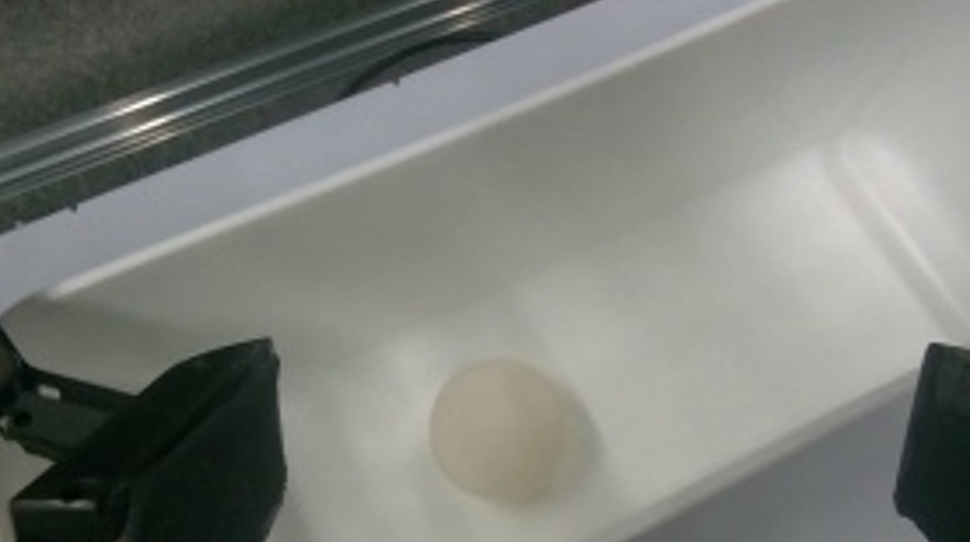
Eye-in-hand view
Width of the cream-coloured ball please. Tell me briefly. 4.3 centimeters wide.
How far from the white rectangular plastic bin near 842,183 is the cream-coloured ball near 502,407? Tell me briefly. My estimate is 14.4 centimeters.
Checking: how far is the white rectangular plastic bin from my camera right now? Tell me briefly. That's 26.7 centimeters.
